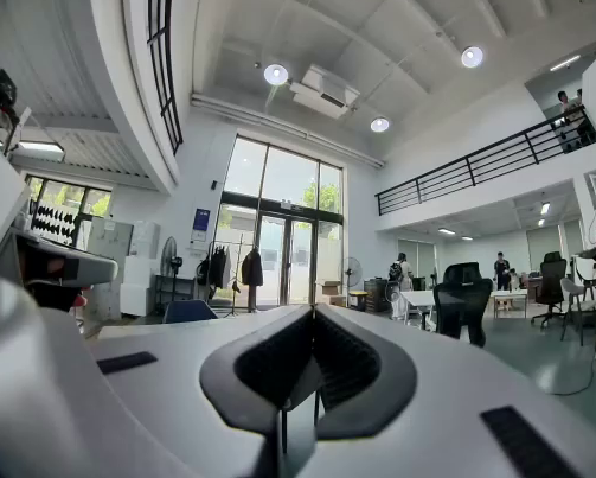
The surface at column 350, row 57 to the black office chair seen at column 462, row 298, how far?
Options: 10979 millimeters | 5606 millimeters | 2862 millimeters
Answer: 5606 millimeters
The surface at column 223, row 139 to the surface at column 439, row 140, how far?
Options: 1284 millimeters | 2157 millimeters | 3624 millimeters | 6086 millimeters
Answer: 6086 millimeters
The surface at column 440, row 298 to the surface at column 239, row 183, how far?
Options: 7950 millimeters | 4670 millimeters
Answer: 4670 millimeters
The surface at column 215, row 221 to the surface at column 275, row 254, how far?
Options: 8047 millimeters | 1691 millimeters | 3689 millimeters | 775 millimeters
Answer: 1691 millimeters
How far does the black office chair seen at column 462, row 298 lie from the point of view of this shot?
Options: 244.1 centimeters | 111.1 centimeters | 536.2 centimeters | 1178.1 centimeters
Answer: 111.1 centimeters
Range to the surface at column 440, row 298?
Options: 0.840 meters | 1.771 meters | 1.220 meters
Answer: 1.220 meters
